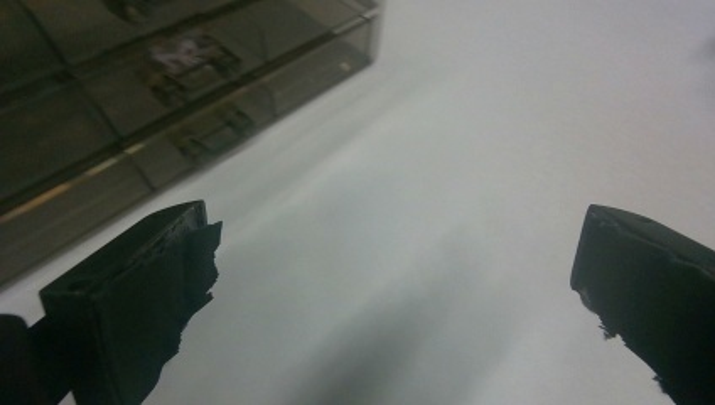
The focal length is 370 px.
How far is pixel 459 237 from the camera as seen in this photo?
17.6cm

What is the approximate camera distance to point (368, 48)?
22.1cm

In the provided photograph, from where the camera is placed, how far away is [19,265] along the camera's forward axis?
0.144 metres

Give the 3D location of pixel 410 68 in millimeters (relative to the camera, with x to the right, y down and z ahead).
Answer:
(34, -87, 235)

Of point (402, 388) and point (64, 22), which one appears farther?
point (402, 388)

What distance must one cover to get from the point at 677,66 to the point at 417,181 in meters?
0.232

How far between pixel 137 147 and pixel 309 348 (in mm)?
106

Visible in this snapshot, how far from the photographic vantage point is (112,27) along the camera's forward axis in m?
0.114

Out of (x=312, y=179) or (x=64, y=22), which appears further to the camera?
(x=312, y=179)

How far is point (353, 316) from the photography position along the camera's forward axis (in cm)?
15.2

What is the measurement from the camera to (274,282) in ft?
0.513

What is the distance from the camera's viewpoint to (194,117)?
0.159 metres

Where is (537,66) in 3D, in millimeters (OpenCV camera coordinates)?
(123, -93, 249)

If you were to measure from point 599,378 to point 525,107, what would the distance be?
0.503 feet

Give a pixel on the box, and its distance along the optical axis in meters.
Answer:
(169, 93), 0.143 meters

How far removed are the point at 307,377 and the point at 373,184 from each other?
0.094 m

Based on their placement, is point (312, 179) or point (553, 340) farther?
point (312, 179)

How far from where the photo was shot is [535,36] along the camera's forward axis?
267mm
